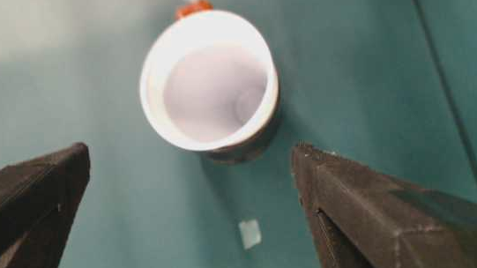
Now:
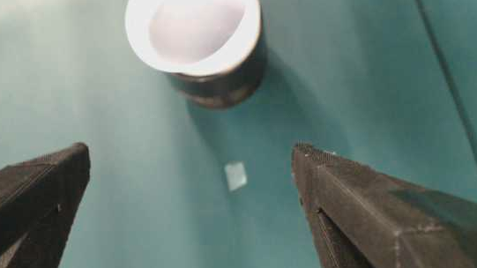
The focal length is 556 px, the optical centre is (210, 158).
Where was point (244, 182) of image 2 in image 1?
[259, 239]
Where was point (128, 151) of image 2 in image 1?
[140, 205]
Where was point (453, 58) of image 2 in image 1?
[468, 115]
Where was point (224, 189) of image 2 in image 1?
[238, 247]
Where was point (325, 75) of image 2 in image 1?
[340, 130]
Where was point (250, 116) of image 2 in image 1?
[265, 172]
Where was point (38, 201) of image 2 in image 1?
on the gripper
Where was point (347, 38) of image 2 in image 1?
[362, 92]
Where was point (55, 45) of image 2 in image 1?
[63, 91]
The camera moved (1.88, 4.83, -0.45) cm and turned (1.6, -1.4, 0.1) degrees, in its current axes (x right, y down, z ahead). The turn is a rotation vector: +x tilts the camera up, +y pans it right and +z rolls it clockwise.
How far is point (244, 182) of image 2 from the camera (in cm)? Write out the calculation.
Same point in image 1: (259, 239)
Lens distortion: small
Without the rotation = (259, 239) rotated by (-1.6, 1.4, -0.1) degrees = (273, 255)
Shift in y = 255 − 182 = 73 px
Pixels from centre = 255 − 158 = 97 px
Depth = (focal length × move down − pixels from centre × move ahead) ÷ shift = (556 × 4.83 − 97 × (-0.45)) ÷ 73 = (2685.48 − (-43.65)) ÷ 73 = 2729.13 ÷ 73 = 37.4 cm
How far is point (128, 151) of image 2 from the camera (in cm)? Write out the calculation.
Same point in image 1: (140, 205)
Lens distortion: small
Without the rotation = (140, 205) rotated by (-1.6, 1.4, -0.1) degrees = (154, 221)
Shift in y = 221 − 151 = 70 px
Pixels from centre = 221 − 158 = 63 px
Depth = (focal length × move down − pixels from centre × move ahead) ÷ shift = (556 × 4.83 − 63 × (-0.45)) ÷ 70 = (2685.48 − (-28.35)) ÷ 70 = 2713.83 ÷ 70 = 38.8 cm
